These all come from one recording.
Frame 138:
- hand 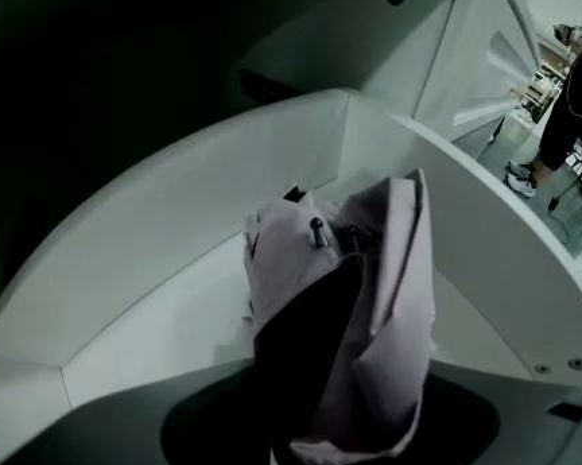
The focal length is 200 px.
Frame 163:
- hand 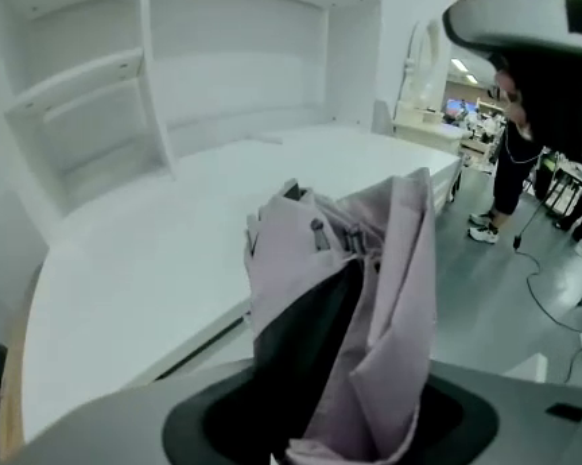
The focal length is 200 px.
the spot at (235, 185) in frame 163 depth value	34.0 cm
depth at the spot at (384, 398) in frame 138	5.5 cm
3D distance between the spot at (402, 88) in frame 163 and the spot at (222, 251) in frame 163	158.1 cm
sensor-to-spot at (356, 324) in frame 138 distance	7.1 cm
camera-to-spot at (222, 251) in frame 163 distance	20.6 cm
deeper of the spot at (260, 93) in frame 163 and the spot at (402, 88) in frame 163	the spot at (402, 88) in frame 163
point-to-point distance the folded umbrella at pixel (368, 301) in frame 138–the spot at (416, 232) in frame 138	3.4 cm
